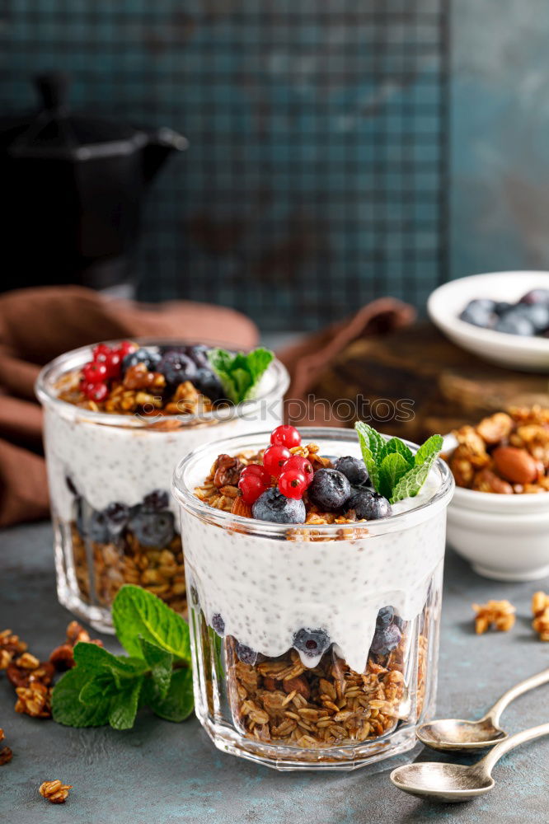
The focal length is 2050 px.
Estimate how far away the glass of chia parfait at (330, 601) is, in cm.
62.8
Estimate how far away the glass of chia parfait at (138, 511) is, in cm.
72.1
